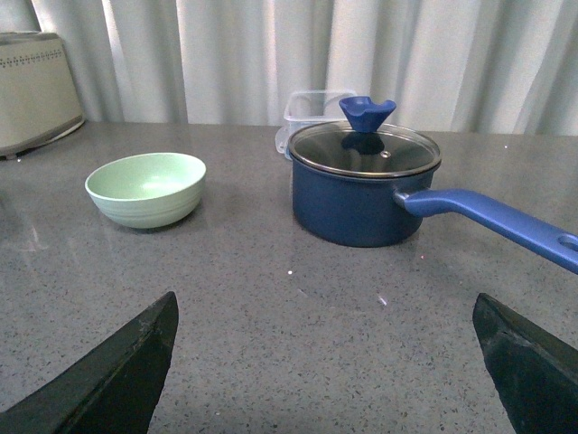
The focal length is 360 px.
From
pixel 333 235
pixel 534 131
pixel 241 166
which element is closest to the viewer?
pixel 333 235

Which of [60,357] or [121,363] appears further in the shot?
[60,357]

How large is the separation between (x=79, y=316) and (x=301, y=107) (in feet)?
1.94

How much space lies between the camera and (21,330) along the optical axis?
0.958 feet

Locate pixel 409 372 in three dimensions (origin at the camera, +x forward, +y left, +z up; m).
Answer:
(0.258, -0.087, -0.109)

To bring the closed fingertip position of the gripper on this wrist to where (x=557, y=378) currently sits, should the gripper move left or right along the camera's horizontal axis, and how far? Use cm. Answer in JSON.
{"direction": "right", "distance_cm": 4.7}

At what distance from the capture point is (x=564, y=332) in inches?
11.46

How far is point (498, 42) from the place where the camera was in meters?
0.70

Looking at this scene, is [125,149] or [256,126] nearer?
[125,149]

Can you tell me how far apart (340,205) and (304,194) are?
4.8 cm

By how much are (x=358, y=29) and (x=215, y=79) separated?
0.30 metres

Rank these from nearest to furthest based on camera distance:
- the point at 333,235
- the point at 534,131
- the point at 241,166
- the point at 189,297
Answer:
1. the point at 189,297
2. the point at 333,235
3. the point at 241,166
4. the point at 534,131

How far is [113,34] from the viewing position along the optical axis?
0.71m

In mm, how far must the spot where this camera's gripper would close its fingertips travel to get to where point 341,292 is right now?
237

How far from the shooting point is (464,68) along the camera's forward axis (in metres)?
0.69

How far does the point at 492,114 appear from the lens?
764 mm

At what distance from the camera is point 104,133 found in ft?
2.45

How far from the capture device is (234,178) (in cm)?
54.7

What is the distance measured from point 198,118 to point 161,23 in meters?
0.20

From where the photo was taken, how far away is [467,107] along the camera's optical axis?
2.447 feet

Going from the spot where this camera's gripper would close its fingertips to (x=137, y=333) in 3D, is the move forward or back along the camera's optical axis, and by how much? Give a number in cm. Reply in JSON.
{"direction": "back", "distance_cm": 2.0}

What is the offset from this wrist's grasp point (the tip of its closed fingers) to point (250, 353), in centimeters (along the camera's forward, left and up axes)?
(17.2, 3.7, -7.8)

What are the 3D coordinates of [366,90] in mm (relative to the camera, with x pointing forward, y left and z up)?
(727, -156, 265)

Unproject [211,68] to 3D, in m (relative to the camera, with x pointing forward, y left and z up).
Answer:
(0.740, 0.160, 0.316)

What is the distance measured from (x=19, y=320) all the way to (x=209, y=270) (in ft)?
0.53

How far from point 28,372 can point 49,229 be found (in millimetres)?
217

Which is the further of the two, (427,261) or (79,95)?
(79,95)
